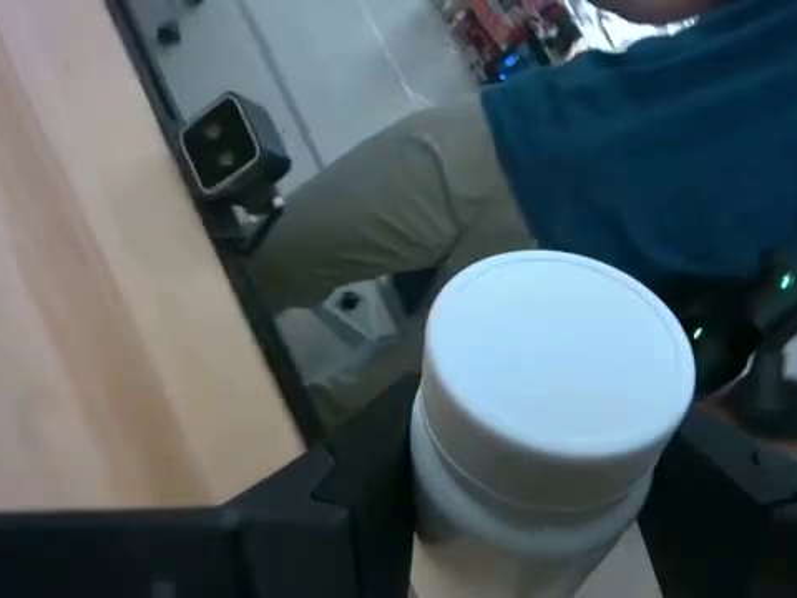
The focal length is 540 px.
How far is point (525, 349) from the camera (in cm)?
7.4
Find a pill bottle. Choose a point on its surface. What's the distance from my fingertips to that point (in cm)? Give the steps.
Where the fingertips would meet: pixel (522, 398), depth ≈ 11.0 cm
Pill bottle: pixel (552, 414), depth ≈ 6.8 cm
Forward = object depth − fingertip depth = 6.8 − 11.0 = -4.2 cm
Right of the fingertips ≈ 0.0 cm
Down from the fingertips ≈ -0.5 cm
Total distance = √(forward² + right² + down²) = √((-4.2)² + 0.0² + (-0.5)²) = 4.2 cm
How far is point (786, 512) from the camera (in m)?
0.057
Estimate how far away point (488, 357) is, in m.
0.073
